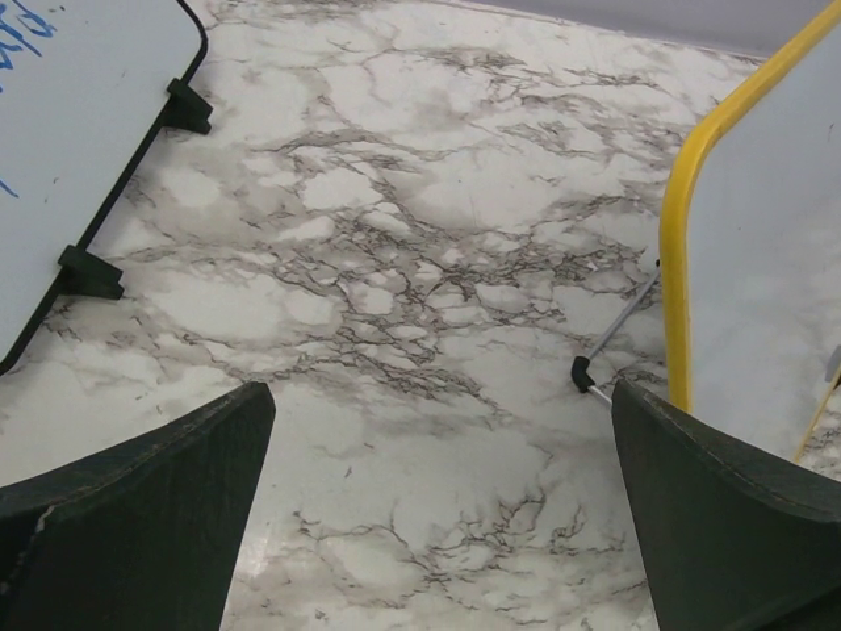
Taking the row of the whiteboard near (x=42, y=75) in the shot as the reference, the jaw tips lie below it.
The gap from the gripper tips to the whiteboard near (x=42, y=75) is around 0.332 m.
